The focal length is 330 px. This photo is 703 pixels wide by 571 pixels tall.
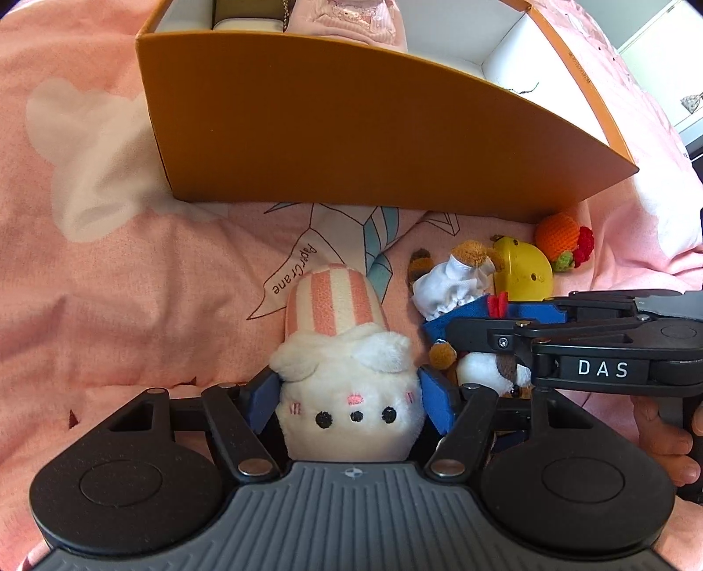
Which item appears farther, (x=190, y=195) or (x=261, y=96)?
(x=190, y=195)

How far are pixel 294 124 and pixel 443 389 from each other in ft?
0.397

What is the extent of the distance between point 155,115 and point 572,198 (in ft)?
0.899

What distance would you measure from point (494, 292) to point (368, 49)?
0.184m

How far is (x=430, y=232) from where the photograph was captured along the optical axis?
22.5 cm

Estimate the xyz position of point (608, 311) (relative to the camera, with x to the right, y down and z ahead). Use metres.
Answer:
(0.149, 0.010, 0.148)

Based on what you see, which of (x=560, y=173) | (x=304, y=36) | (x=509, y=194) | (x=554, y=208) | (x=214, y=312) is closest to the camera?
(x=304, y=36)

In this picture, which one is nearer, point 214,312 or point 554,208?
point 214,312

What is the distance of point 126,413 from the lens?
7.1cm

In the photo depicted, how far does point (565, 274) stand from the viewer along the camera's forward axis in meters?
0.244

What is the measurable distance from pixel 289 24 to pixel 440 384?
236 mm

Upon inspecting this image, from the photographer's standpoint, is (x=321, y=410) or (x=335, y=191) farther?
(x=335, y=191)

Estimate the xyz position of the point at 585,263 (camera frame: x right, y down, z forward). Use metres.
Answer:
(0.216, -0.028, 0.247)

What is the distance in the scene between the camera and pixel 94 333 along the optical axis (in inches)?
3.88

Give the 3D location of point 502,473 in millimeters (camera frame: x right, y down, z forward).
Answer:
(30, 37, 54)

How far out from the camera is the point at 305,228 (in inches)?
7.76

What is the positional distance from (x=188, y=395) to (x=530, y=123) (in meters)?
0.204

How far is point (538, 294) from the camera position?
21.9 cm

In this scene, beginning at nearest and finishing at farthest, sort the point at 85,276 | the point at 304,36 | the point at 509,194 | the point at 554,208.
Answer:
the point at 304,36, the point at 85,276, the point at 509,194, the point at 554,208

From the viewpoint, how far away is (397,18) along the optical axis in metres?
0.185

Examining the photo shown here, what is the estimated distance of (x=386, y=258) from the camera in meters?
0.213

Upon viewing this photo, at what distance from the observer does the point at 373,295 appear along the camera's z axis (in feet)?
0.546
